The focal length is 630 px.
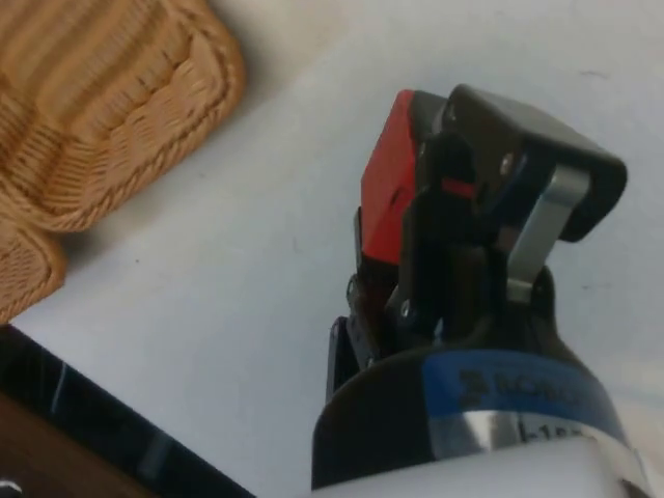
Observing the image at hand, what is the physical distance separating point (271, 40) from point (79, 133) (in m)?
0.148

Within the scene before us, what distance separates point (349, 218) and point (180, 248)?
0.142 meters

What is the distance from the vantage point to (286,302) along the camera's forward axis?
51.0 centimetres

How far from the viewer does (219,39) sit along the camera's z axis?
1.023 ft

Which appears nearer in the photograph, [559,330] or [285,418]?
[559,330]

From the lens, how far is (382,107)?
1.256ft

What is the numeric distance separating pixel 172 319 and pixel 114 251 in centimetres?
8.0

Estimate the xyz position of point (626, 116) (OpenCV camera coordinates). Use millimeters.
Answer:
(165, -81, 361)

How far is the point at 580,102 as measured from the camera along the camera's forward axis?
14.17 inches

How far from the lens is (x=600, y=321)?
463 mm

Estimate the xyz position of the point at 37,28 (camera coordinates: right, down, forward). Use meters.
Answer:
(-0.176, -0.138, 0.378)

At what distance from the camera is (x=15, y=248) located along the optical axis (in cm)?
43.3

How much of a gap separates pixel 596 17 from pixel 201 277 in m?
0.333

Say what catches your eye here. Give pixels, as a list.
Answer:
- cube [391, 176]

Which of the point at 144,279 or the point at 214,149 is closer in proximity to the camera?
the point at 214,149

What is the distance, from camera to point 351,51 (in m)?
0.364

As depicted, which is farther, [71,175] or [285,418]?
[285,418]

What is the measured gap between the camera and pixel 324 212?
1.457 feet
